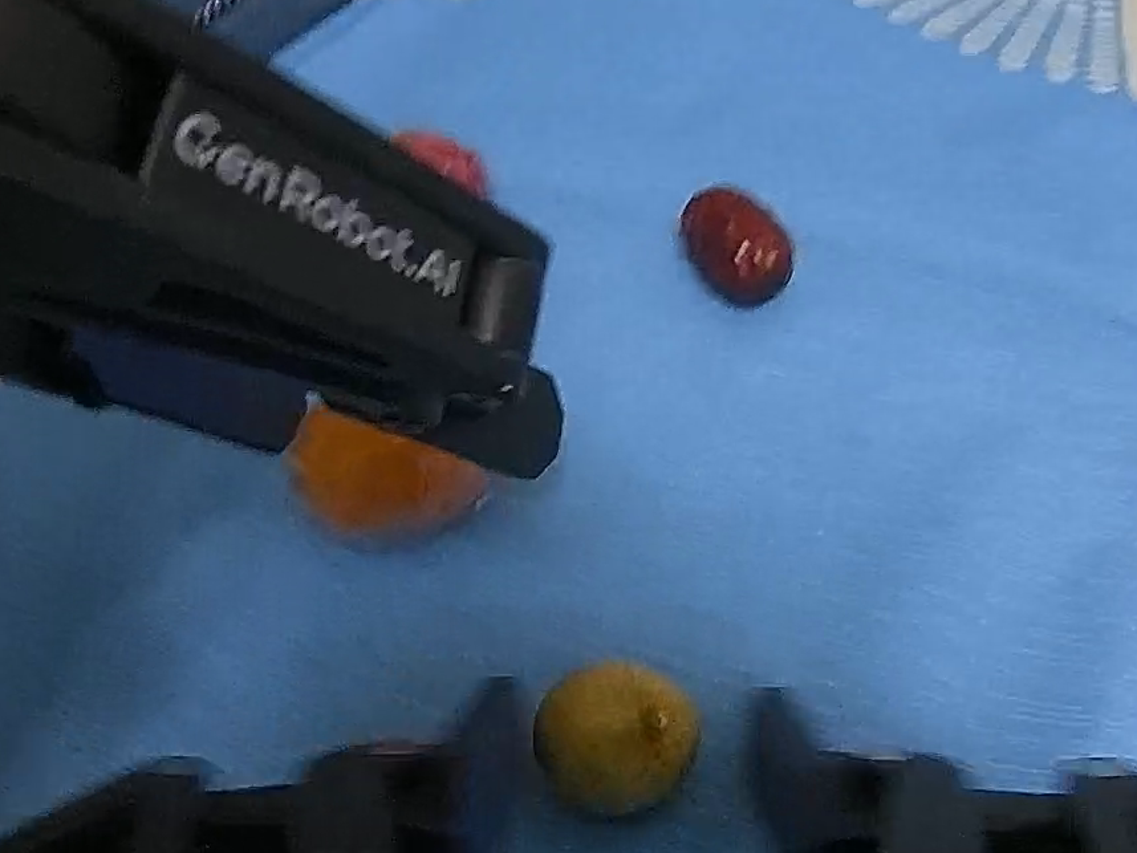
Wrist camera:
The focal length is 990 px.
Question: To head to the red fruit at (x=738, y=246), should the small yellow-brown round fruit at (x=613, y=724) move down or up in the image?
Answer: Up.

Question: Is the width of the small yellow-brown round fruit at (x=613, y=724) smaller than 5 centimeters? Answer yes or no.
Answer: Yes.

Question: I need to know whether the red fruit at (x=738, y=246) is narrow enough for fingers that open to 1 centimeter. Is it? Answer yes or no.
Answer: No.

